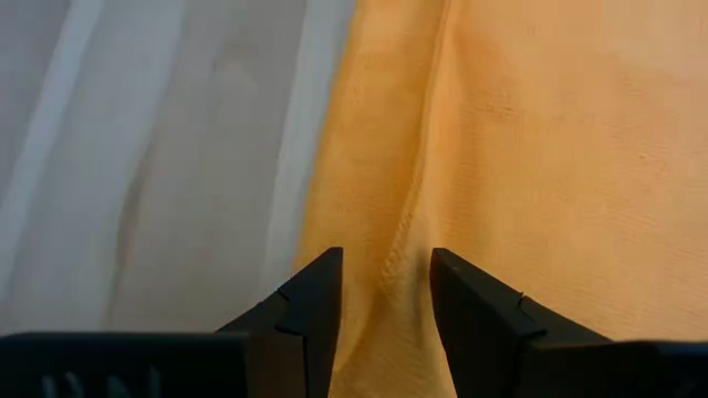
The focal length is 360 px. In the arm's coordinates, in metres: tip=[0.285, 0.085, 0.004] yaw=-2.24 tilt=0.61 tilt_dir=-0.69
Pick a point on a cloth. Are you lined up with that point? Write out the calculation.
Cloth: at (385, 281)
Where the gripper would land if lowered straight down: (388, 266)
Gap right in the picture ≈ -0.002 m
Gap up in the picture ≈ -0.004 m
Picture right, in the arm's axes = (cos(yaw), sin(yaw)) = (cos(-2.24), sin(-2.24)) = (-0.620, -0.784)
Picture up, in the arm's axes = (-sin(yaw), cos(yaw)) = (0.784, -0.620)
Move = gap right · picture right + gap up · picture up = -0.002 · (-0.620, -0.784) + (-0.004) · (0.784, -0.620) = (-0.002, 0.004) m
New position = tip + move = (0.285, 0.085) + (-0.002, 0.004) = (0.283, 0.089) m
Distance to move = √((-0.002)² + 0.004²) = 0.004 m
Lined up (within 0.02 m)? 0.004 < 0.02, so yes
